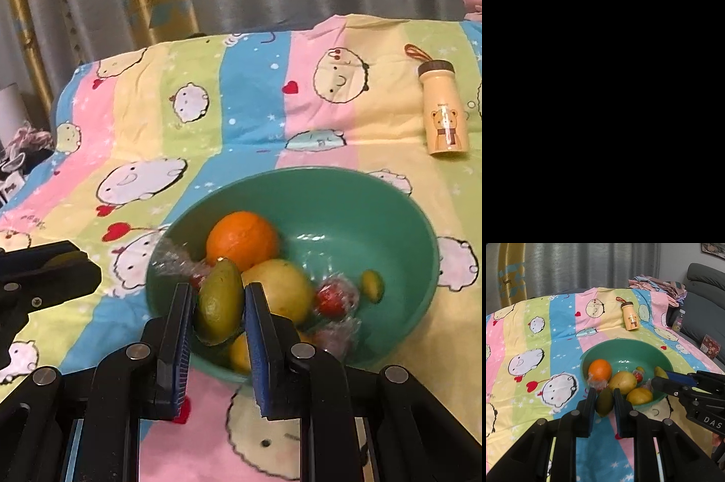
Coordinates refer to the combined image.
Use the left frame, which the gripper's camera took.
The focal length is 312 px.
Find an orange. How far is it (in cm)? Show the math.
Location: (243, 239)
Endpoints: (206, 255), (274, 226)
Apparent span = √((274 − 206)² + (255 − 226)²) = 74 px
Actual span ≈ 6.4 cm
Depth = focal length × actual span / apparent span = 312 × 6.4 / 74 = 27.0 cm
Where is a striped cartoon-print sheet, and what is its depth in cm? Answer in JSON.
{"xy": [321, 89], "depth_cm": 44.7}
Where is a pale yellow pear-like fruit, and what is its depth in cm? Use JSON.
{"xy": [284, 289], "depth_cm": 20.7}
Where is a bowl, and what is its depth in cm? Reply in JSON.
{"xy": [420, 243], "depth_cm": 18.4}
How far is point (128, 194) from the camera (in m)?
0.486
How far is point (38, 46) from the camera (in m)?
0.916
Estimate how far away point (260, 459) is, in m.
0.149
